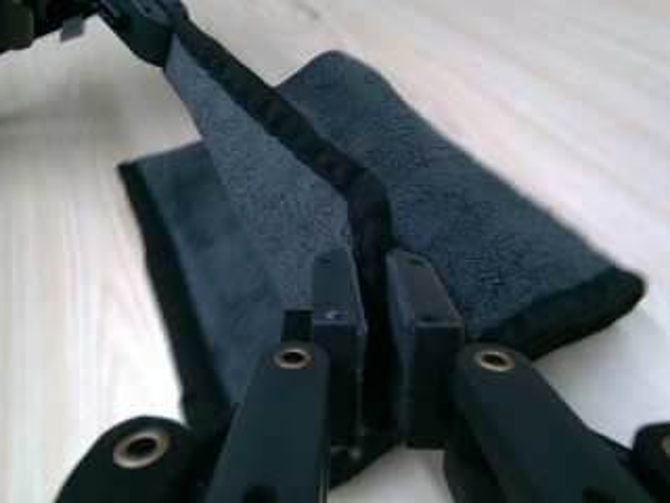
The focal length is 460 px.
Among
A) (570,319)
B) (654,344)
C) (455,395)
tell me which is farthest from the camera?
(654,344)

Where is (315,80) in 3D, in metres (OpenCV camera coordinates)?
(-0.011, -0.094, 0.251)

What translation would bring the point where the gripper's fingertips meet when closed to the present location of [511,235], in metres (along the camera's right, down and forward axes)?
(0.057, -0.012, 0.049)

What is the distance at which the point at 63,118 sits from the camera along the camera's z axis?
1.030 ft

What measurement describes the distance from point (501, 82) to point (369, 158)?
0.316 feet

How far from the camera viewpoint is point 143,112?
29.9 cm

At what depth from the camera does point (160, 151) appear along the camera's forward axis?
0.876ft

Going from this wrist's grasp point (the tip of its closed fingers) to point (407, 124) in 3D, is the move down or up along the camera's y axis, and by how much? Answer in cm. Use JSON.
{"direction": "up", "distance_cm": 6.6}

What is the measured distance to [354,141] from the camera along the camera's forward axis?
8.40 inches

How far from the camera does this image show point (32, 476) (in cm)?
16.1

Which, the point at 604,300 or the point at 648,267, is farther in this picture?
the point at 648,267

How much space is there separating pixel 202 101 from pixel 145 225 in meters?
0.075

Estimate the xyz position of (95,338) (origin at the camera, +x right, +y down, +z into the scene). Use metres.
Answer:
(-0.103, 0.038, 0.193)

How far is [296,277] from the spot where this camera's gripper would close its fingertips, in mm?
24

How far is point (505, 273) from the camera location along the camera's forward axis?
141mm

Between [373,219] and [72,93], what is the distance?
0.326 meters

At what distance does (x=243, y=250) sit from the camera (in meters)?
0.189

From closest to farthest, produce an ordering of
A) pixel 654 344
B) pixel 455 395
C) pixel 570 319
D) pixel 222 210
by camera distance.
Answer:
pixel 455 395 → pixel 570 319 → pixel 654 344 → pixel 222 210

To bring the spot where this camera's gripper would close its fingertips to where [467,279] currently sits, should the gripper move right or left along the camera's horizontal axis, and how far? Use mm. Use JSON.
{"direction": "right", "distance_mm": 36}

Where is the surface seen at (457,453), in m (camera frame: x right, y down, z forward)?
(0.018, 0.030, 0.069)

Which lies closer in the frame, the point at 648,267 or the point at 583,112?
the point at 648,267

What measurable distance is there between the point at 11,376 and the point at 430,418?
0.629 ft

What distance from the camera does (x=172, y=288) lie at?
7.78 inches

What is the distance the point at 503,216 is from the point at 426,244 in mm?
32

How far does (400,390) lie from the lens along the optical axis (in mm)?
79
